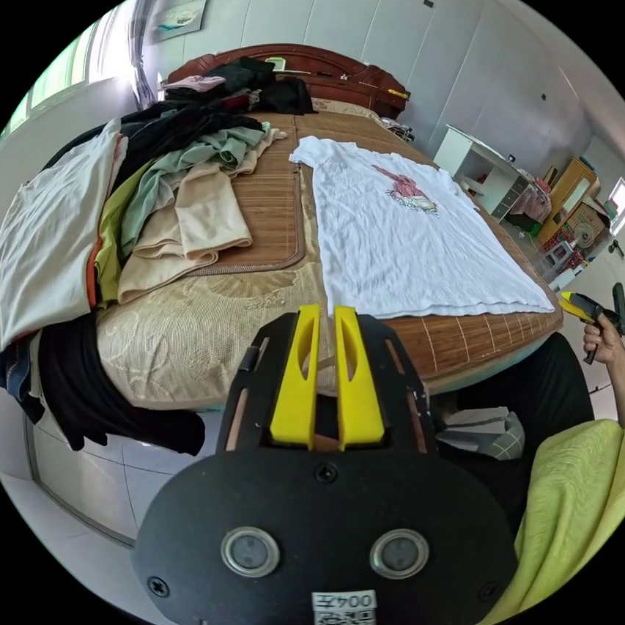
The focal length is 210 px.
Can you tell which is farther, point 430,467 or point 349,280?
point 349,280

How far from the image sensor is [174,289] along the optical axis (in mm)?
265

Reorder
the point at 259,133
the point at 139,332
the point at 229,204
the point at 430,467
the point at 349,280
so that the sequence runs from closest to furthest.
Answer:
the point at 430,467 < the point at 139,332 < the point at 349,280 < the point at 229,204 < the point at 259,133

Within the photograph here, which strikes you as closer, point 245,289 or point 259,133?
point 245,289

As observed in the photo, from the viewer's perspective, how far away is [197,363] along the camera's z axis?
205 millimetres

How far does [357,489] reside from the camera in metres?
0.041

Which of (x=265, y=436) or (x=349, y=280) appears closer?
(x=265, y=436)

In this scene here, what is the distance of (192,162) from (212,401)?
20.25 inches

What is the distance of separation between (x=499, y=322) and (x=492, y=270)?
20.1 cm

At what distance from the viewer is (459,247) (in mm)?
445

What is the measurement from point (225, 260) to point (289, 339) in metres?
0.267

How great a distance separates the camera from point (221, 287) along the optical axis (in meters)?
0.267

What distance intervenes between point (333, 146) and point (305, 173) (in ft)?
0.771

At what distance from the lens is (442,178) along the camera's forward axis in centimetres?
71.5

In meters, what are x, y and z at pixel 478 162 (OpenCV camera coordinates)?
(2.135, -1.990, 1.742)

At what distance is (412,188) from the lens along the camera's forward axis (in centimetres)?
59.4

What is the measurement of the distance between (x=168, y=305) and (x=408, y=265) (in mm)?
391

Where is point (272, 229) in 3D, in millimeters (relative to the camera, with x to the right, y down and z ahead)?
(-75, -154, 369)

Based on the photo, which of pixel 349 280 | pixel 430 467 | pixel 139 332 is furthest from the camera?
pixel 349 280

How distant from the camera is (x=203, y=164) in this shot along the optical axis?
0.407 metres

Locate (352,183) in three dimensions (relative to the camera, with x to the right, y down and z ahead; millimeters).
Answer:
(108, -367, 520)

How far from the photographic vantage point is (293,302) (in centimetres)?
24.6

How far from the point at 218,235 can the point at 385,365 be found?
1.133ft
